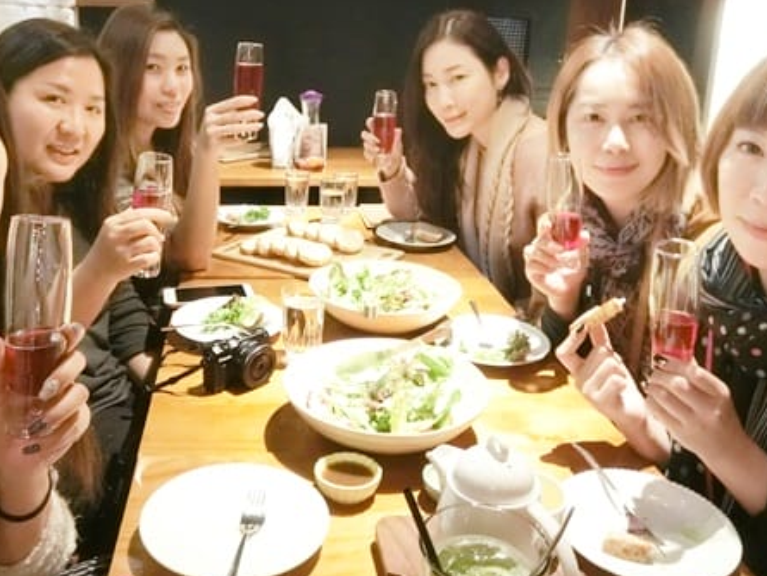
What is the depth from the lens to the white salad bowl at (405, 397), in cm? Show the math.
Edge pixels: (286, 395), (490, 395)
Actual span parallel to the image plane: about 27.9 cm
Apparent span = 490 - 286 = 204 px
Focal length: about 700 px
Distance = focal length * actual span / apparent span = 700 * 27.9 / 204 = 95.7 cm
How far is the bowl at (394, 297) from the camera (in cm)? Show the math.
Edge pixels: (309, 285), (461, 294)
Actual span parallel to the image plane: about 28.0 cm
Apparent span = sqrt((461 - 309)^2 + (294 - 285)^2) = 152 px
Distance = focal length * actual span / apparent span = 700 * 28.0 / 152 = 128.9 cm
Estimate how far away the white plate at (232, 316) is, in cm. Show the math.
Edge pixels: (168, 325), (282, 313)
Actual span parallel to the image plane: about 19.8 cm
Apparent span = sqrt((282 - 168)^2 + (325 - 313)^2) = 115 px
Distance = focal length * actual span / apparent span = 700 * 19.8 / 115 = 120.5 cm
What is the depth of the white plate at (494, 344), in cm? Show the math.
Edge pixels: (450, 340), (550, 340)
Actual span parallel to the image plane: about 16.9 cm
Apparent span = 550 - 450 = 100 px
Distance = focal length * actual span / apparent span = 700 * 16.9 / 100 = 118.3 cm
